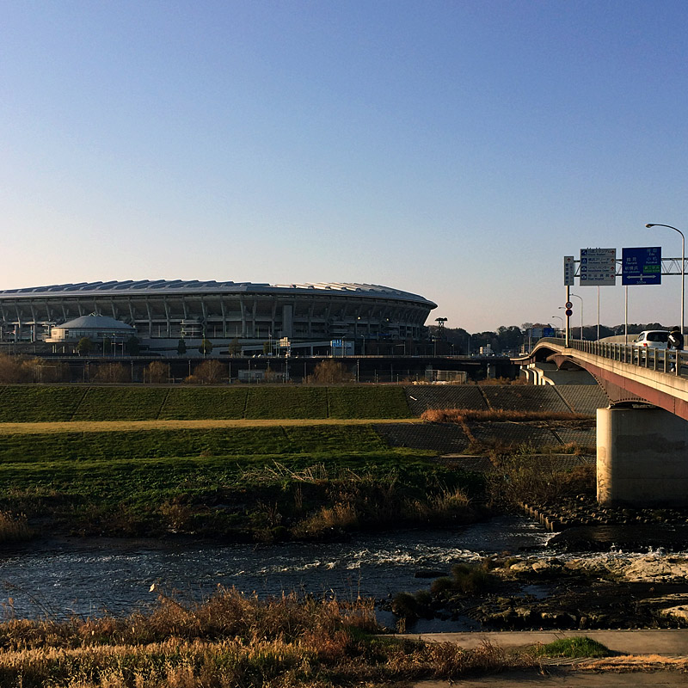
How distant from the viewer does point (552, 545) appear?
2705 cm

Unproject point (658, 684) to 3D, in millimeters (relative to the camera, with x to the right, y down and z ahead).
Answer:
(5285, 5719, 12148)

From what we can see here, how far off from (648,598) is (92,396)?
183 feet

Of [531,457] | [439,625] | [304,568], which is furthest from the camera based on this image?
[531,457]

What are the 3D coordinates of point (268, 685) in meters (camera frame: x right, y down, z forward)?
(-1.19, 5.43, 11.47)

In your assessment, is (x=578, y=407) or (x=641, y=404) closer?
(x=641, y=404)

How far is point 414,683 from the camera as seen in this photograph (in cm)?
1206

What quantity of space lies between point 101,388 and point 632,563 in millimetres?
55340

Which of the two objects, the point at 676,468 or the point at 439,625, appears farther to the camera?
the point at 676,468

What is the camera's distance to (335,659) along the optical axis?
13.1 m

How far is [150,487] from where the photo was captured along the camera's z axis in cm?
3547

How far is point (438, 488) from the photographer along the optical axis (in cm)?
3516

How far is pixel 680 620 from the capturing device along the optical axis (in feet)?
58.4

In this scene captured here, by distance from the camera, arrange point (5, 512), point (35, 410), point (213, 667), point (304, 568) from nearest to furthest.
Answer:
point (213, 667)
point (304, 568)
point (5, 512)
point (35, 410)

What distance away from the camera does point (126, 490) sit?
34.9 meters

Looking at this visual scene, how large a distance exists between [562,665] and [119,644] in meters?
8.39

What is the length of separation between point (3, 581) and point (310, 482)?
14224 millimetres

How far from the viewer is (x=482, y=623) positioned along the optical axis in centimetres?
1870

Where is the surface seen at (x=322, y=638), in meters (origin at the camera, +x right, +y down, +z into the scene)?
(-0.42, 5.62, 13.79)

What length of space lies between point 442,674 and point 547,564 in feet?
41.8

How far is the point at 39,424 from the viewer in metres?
56.2

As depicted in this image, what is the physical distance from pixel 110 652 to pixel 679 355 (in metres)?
18.5

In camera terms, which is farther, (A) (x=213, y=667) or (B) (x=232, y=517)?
(B) (x=232, y=517)
